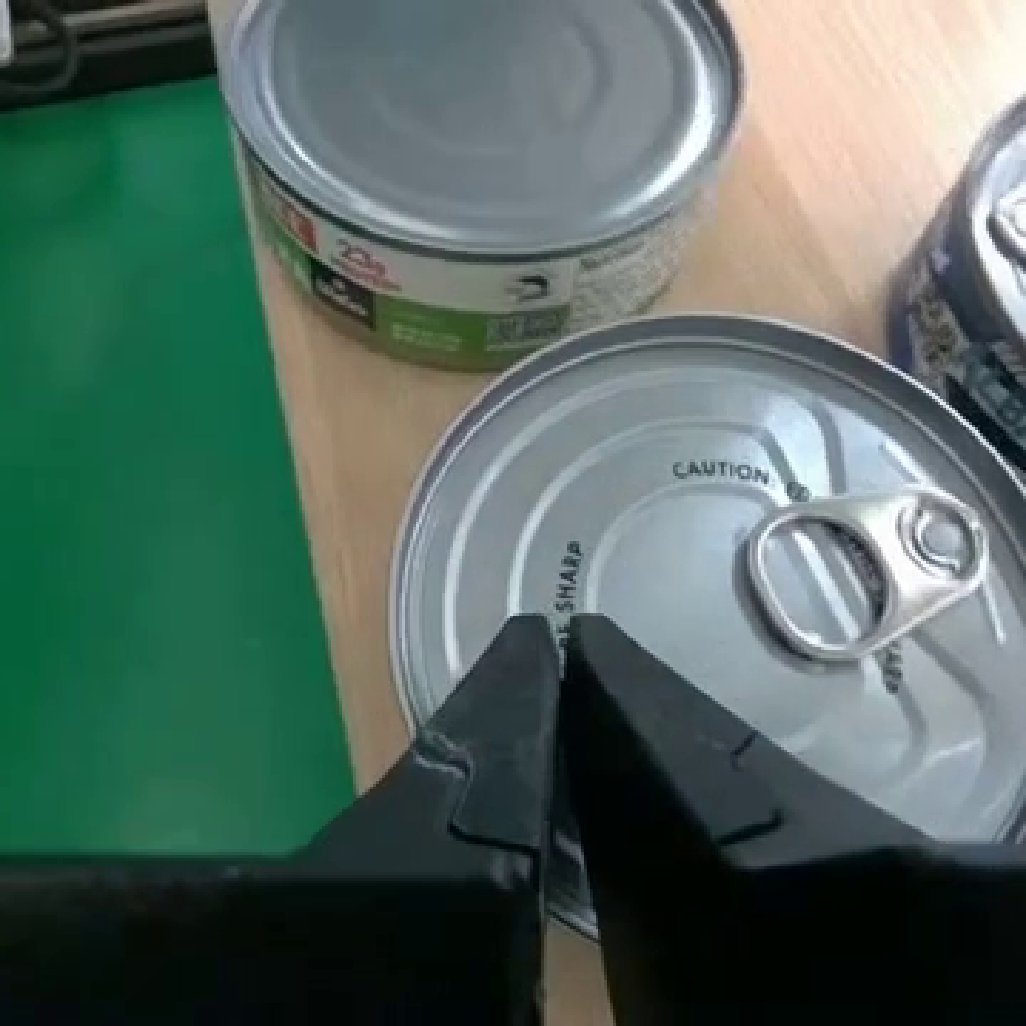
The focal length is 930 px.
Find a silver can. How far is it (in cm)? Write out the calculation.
Pixel: (485, 141)
Edges: (252, 183), (708, 183)
Apparent size = 708 - 252 = 456 px
True size: about 7.0 cm
Distance = focal length * true size / apparent size = 930 * 7.0 / 456 = 14.3 cm
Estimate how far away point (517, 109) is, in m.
0.15
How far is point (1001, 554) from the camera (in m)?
0.12
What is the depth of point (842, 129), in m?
0.19
